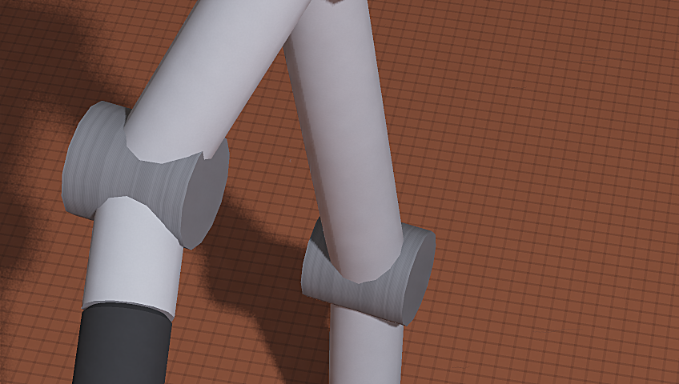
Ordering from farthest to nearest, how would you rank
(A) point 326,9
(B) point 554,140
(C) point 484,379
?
(B) point 554,140, (C) point 484,379, (A) point 326,9

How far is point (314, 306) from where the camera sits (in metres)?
1.524

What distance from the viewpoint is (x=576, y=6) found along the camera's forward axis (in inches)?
69.54

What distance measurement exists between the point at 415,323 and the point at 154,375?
0.510 metres

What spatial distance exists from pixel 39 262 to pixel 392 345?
1.122ft

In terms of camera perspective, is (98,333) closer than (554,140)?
Yes

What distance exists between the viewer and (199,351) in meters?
1.492

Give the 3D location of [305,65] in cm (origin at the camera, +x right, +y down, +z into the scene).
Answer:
(-1.7, -6.2, 106.0)

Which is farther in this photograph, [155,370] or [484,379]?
[484,379]

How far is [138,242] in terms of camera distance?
1.033 meters

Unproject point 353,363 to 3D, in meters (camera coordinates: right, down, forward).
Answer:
(0.008, 0.104, 1.319)

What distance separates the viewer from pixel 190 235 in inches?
41.51

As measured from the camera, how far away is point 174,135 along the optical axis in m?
1.028

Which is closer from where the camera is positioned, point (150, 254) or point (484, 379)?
point (150, 254)

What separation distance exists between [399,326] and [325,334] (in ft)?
0.653

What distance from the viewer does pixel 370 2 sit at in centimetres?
176.5

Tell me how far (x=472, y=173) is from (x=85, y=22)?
346 millimetres

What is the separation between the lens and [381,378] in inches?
52.40

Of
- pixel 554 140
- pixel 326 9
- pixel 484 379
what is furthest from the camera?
pixel 554 140

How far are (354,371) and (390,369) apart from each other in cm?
2.3

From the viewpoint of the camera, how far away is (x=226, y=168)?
3.541ft

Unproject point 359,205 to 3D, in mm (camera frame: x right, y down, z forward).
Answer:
(11, 7, 1180)

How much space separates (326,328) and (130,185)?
1.606 feet
